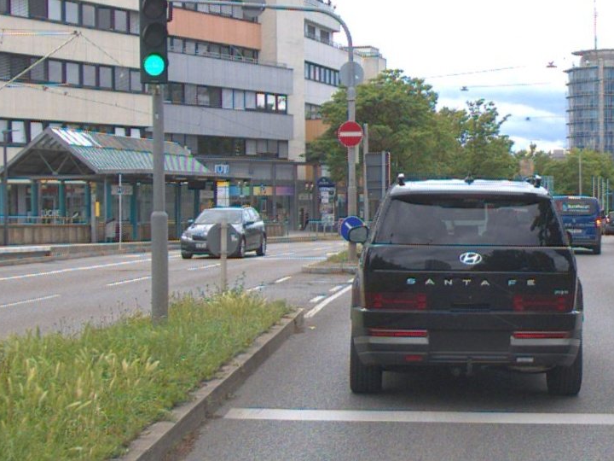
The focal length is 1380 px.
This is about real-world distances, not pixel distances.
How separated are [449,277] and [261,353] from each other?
3.70m

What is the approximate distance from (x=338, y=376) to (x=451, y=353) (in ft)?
9.52

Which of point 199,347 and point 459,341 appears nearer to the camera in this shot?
point 459,341

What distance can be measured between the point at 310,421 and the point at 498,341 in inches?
57.5

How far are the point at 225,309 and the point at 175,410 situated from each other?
6.48 meters

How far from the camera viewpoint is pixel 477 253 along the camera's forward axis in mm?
9803

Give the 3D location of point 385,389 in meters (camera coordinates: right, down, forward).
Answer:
(0.63, 1.20, 10.95)

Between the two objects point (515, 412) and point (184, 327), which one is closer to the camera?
point (515, 412)

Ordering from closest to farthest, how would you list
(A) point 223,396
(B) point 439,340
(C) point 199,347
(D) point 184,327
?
(B) point 439,340 < (A) point 223,396 < (C) point 199,347 < (D) point 184,327

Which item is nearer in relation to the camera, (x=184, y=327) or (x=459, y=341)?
(x=459, y=341)

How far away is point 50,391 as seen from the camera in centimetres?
814

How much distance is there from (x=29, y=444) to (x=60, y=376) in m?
1.61

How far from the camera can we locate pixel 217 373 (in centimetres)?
1117

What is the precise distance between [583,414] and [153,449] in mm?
3660

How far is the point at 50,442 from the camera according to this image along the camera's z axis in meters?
7.81

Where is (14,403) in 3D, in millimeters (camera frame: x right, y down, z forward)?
(-1568, 885, 7652)

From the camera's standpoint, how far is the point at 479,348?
390 inches

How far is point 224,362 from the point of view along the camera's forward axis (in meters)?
11.8

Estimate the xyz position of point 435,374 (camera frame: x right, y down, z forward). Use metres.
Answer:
(1.01, 1.08, 10.77)

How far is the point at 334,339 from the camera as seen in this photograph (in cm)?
1601

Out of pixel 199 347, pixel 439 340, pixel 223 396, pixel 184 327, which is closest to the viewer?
pixel 439 340

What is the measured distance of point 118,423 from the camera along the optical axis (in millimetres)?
8318

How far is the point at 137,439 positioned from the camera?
317 inches
